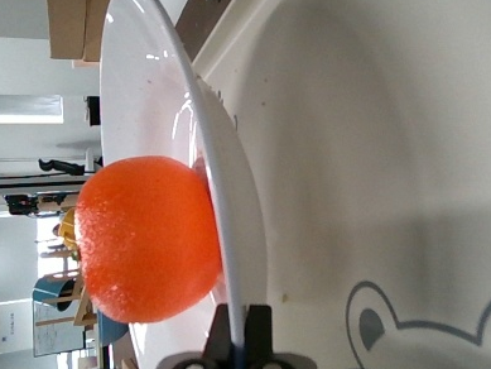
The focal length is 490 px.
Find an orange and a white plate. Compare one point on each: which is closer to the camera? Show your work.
Orange: pixel (145, 231), depth ≈ 18.5 cm
White plate: pixel (159, 110), depth ≈ 24.6 cm
Compare the depths: 18.5 < 24.6
Closer to the camera: orange
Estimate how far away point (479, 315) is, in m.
0.120
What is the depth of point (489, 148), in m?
0.116
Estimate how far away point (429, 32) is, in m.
0.136
